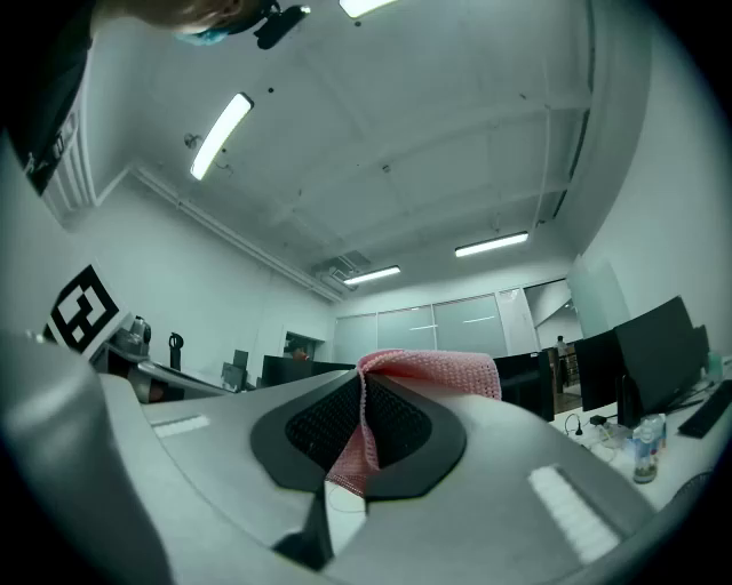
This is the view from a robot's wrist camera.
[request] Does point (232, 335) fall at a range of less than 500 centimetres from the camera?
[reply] yes
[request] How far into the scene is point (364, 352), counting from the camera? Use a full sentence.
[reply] Point (364, 352) sits 350.8 centimetres from the camera.
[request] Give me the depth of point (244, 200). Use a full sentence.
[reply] The range from the camera to point (244, 200) is 240.9 centimetres.
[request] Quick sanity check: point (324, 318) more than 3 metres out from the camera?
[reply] yes
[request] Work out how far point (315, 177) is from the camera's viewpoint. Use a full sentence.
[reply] Seen from the camera, point (315, 177) lies at a depth of 217.5 centimetres.
